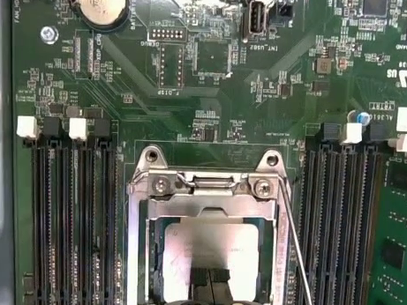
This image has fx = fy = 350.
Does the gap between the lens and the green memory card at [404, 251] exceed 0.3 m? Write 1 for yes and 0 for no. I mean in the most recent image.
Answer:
0
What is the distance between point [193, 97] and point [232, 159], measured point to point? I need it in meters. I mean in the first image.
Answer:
Approximately 0.034 m.
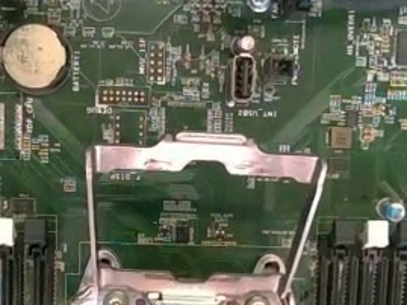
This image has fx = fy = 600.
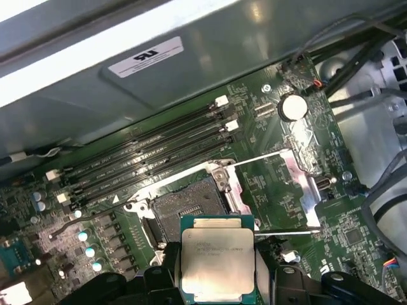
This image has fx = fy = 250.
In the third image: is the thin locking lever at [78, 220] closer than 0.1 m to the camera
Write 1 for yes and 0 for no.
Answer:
0
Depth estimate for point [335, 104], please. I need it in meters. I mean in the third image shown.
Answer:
Approximately 0.223 m.
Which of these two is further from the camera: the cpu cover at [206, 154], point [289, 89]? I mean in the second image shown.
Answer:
Point [289, 89].
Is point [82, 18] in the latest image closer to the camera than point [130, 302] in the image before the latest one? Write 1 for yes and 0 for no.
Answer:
1
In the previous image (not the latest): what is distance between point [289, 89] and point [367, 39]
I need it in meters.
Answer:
Approximately 0.030 m.
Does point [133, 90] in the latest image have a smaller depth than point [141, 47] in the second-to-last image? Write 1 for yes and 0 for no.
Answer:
1
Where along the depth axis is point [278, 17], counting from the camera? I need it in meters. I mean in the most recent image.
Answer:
Approximately 0.117 m.
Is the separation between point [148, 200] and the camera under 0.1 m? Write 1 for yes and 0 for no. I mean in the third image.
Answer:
0
